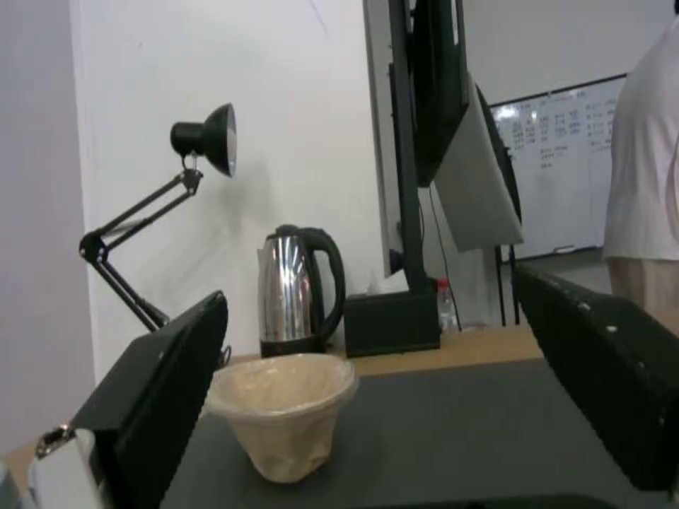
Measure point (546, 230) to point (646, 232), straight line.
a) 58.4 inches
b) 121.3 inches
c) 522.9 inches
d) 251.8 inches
a

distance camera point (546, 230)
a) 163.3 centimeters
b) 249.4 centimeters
b

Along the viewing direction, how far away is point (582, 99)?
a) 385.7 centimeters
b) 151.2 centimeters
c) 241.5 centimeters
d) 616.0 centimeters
c

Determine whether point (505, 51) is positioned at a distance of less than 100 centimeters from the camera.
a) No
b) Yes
a

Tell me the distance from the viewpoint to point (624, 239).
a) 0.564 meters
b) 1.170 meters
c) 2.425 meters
b

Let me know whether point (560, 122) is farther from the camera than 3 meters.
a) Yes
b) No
b

